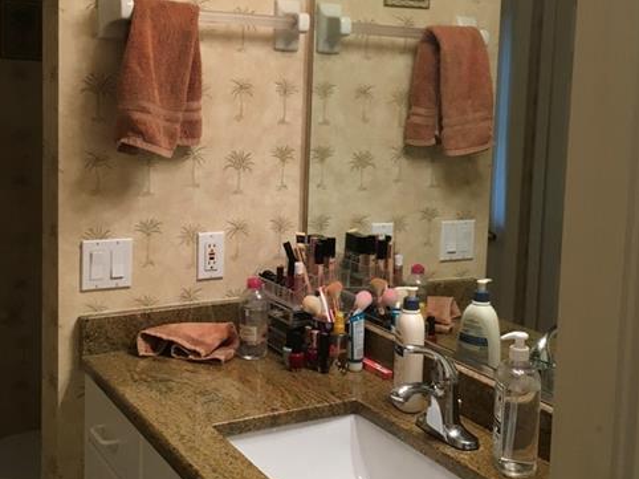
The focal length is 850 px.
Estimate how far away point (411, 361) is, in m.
1.644
